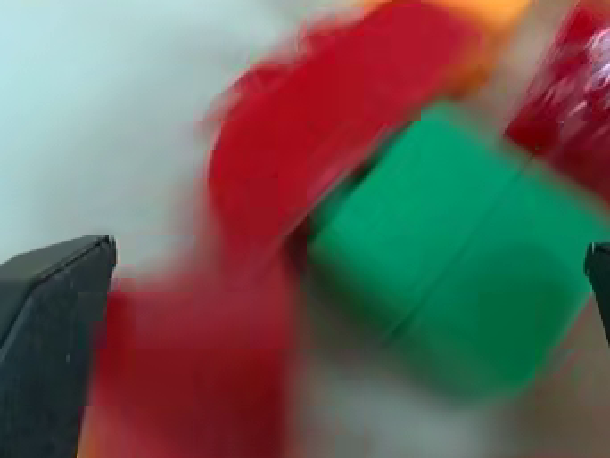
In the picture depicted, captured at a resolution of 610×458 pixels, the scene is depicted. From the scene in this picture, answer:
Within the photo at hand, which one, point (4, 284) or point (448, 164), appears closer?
point (4, 284)

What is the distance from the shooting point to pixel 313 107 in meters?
0.11

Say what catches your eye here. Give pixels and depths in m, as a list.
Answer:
- green block [459,246]: 0.109 m

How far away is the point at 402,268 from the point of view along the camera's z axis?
10.7 centimetres

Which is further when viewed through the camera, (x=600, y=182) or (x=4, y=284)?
(x=600, y=182)

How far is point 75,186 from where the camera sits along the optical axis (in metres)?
0.13

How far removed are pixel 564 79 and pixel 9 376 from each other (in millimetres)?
105

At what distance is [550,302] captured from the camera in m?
0.11

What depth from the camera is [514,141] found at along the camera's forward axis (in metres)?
0.13

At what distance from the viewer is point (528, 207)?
11.4cm

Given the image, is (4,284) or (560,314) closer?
(4,284)

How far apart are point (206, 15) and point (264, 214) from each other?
6.6 cm

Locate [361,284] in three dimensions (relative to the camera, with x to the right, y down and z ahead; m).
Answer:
(0.009, 0.008, 0.108)

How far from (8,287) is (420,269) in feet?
0.19

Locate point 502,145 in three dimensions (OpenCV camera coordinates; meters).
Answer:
(0.034, -0.015, 0.122)

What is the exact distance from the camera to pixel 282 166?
0.11 metres

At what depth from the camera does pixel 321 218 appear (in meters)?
0.11
